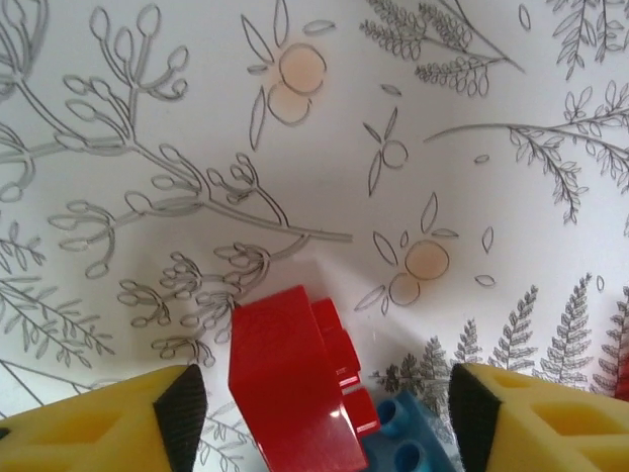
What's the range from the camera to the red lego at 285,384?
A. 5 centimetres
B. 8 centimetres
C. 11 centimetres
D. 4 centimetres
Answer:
B.
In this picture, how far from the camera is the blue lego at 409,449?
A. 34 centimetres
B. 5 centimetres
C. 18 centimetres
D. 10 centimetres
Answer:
D.
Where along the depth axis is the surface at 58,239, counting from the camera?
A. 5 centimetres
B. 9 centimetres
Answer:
B.
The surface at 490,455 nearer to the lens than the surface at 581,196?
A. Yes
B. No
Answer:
A.
